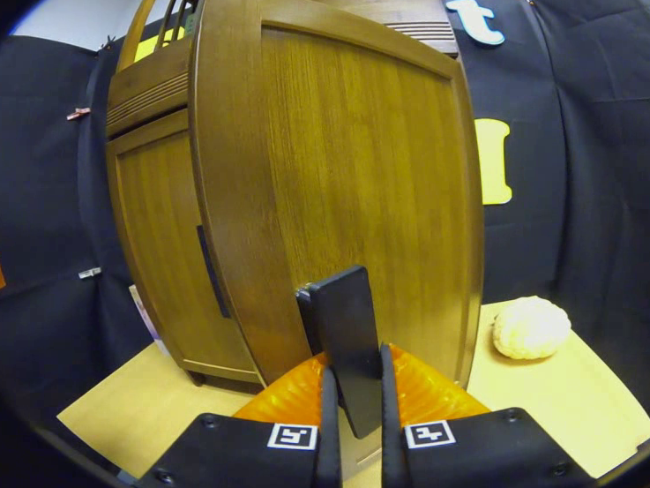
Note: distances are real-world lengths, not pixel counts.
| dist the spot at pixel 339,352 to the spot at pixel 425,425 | 62 mm |
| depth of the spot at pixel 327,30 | 126 mm |
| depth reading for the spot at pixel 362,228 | 174 mm |
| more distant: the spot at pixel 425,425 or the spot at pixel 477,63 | the spot at pixel 477,63 |
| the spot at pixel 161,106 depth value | 313 mm |
